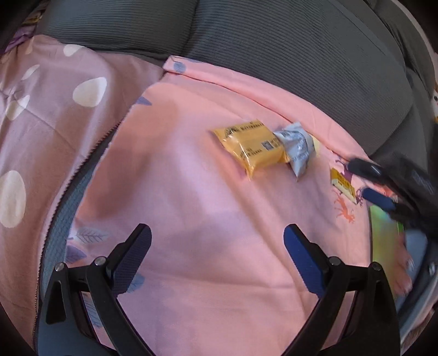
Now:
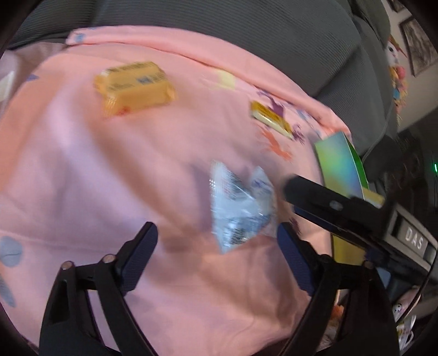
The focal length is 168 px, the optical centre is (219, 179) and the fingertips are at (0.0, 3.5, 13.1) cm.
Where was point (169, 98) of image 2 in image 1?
[279, 162]
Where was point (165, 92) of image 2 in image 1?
[280, 157]
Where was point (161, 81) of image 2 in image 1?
[278, 147]
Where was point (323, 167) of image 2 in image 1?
[373, 226]
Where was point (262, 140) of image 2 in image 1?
[337, 206]
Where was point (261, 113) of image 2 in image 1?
[338, 181]
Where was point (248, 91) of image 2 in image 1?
[329, 158]
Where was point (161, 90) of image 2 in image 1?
[278, 156]
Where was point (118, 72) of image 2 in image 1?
[239, 132]
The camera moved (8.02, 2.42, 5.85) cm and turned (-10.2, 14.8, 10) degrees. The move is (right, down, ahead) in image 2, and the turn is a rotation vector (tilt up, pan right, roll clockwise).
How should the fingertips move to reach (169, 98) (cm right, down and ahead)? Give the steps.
In image 1: (279, 162)
Lens distortion: too large to triangulate
Depth by eye ≈ 16.5 cm
Right of the camera ≈ -5.6 cm
Down from the camera ≈ -9.0 cm
Offset = (right, down, depth) − fingertips = (-5.6, -9.0, 16.5) − (0.0, 3.5, 13.1) = (-5.6, -12.5, 3.4) cm
Between the fingers? no
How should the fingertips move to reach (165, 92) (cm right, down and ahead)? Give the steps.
In image 1: (280, 157)
Lens distortion: too large to triangulate
Depth by eye ≈ 15.8 cm
Right of the camera ≈ -5.8 cm
Down from the camera ≈ -9.5 cm
Offset = (right, down, depth) − fingertips = (-5.8, -9.5, 15.8) − (0.0, 3.5, 13.1) = (-5.8, -13.0, 2.7) cm
Between the fingers? no
